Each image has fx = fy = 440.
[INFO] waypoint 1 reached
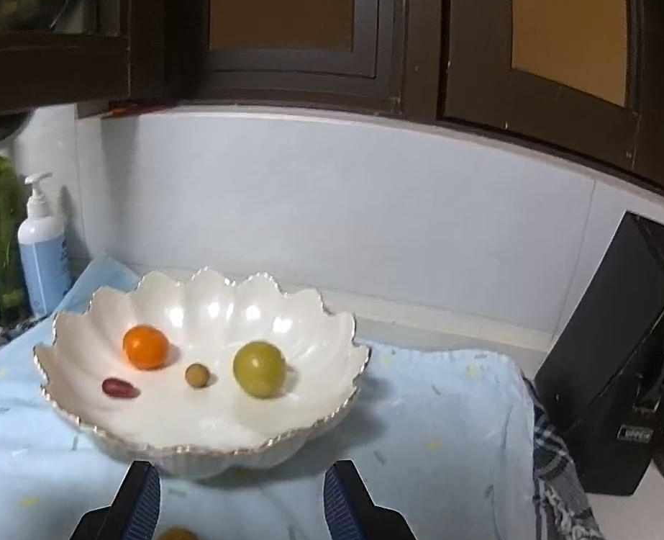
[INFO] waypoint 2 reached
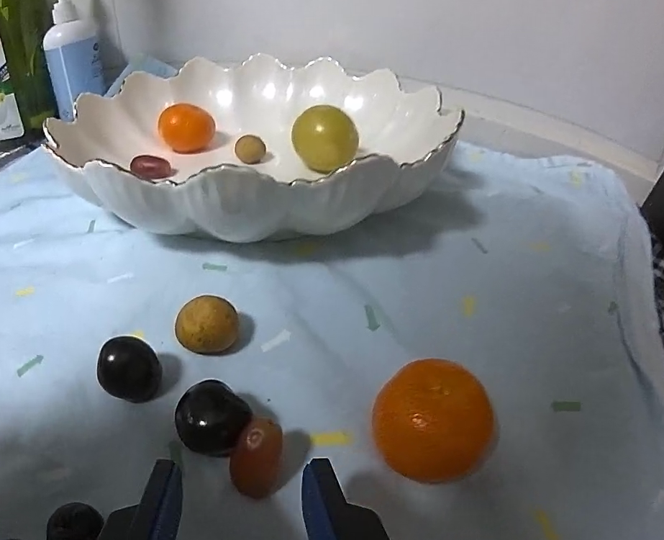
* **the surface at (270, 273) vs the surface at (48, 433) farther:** the surface at (270, 273)
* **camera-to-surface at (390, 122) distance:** 34.5 cm
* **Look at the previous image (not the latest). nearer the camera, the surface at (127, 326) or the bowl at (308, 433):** the bowl at (308, 433)
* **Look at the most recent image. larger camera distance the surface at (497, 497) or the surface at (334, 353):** the surface at (334, 353)
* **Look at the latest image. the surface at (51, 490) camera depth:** 12.2 cm
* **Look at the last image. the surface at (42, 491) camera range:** 12.1 cm
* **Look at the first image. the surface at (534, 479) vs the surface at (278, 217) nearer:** the surface at (534, 479)
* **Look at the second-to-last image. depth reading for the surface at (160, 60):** 44.7 cm
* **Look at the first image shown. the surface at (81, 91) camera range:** 35.4 cm
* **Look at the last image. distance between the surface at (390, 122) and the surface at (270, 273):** 18.6 cm
